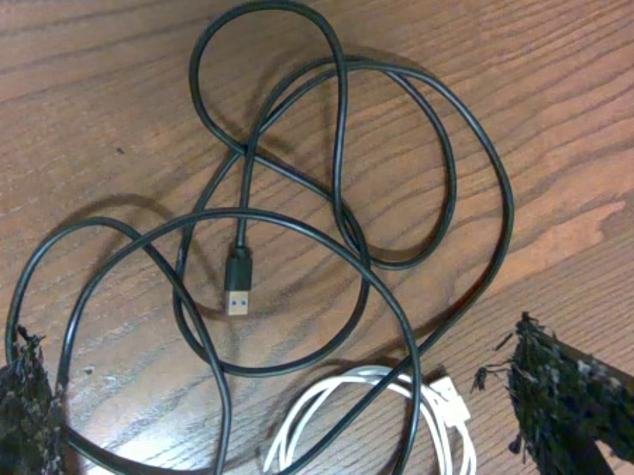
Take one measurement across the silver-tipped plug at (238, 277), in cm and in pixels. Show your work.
Physical size ≈ 3.6 cm
Endpoints: (238, 247), (238, 315)
Size in pixels = 315 − 247 = 68 px
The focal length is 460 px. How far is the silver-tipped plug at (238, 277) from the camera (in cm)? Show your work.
Distance = focal length × physical size / size in pixels = 460 × 3.6 / 68 = 24.4 cm
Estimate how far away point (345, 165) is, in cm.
26.0
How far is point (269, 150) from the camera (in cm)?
25.6
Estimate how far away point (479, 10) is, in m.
0.276
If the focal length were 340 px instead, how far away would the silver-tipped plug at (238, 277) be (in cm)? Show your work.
Distance = focal length × physical size / size in pixels = 340 × 3.6 / 68 = 18.0 cm
